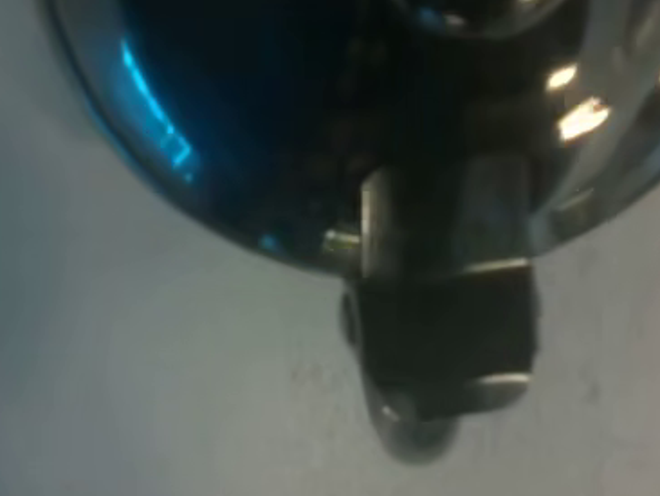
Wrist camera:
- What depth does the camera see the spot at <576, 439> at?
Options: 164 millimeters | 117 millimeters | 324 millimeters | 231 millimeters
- 231 millimeters
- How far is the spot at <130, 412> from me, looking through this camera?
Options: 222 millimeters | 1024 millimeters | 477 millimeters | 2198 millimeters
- 222 millimeters
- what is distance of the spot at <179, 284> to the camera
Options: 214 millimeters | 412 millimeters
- 214 millimeters
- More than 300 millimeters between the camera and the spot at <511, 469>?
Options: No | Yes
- No
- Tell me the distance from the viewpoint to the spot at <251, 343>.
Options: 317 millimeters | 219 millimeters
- 219 millimeters
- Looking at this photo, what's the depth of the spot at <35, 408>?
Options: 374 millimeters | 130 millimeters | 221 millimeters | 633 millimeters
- 221 millimeters
